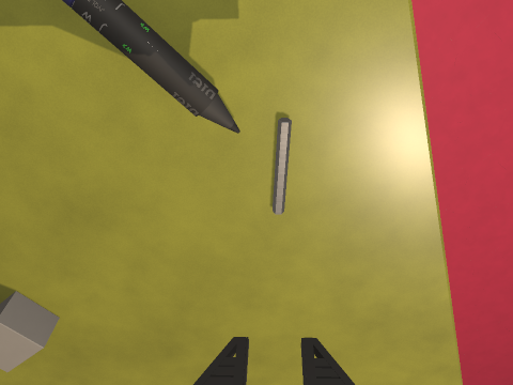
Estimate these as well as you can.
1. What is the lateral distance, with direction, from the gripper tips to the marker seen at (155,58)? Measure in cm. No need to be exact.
left: 6
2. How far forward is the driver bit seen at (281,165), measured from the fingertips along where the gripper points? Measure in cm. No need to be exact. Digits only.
11
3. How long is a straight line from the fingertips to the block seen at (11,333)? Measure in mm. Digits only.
232
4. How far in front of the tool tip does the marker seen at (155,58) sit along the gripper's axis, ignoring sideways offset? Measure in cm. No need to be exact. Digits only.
10
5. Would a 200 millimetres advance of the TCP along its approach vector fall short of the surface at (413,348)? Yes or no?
No
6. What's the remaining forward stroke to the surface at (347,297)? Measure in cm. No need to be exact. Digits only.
12
